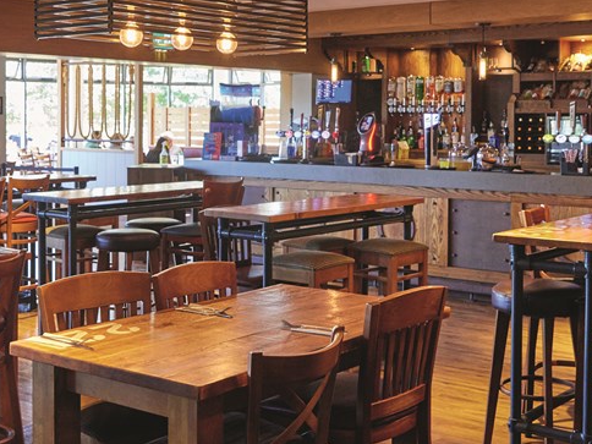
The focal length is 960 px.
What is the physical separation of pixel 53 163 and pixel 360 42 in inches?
252

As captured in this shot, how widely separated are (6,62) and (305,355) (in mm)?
15415

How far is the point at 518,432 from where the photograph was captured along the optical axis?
180 inches

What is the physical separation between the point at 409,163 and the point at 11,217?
500cm

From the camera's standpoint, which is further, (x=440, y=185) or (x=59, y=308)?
(x=440, y=185)

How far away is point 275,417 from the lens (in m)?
3.26

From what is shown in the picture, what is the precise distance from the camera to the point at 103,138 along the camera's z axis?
17366mm

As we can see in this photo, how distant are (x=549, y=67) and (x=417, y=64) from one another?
1929 mm

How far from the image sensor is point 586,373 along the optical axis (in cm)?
433

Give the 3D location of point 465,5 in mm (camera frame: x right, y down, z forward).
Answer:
(1738, -2225, 9784)

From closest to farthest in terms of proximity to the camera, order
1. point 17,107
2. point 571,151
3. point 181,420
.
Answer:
point 181,420 → point 571,151 → point 17,107

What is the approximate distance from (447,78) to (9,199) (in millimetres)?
6287

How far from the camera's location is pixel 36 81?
58.6 ft

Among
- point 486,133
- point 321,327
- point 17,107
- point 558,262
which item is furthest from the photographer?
point 17,107

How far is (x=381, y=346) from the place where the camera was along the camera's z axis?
10.1 ft

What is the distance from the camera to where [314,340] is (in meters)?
3.16

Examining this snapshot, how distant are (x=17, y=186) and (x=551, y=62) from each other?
6.40 meters

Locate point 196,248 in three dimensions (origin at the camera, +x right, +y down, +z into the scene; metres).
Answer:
(-0.80, 0.21, 7.76)

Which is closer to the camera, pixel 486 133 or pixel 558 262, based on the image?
pixel 558 262

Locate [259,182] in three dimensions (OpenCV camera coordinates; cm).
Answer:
(-38, -41, 993)

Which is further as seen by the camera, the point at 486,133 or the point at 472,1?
the point at 486,133

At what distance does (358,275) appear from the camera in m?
6.83

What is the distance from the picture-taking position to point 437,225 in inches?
352
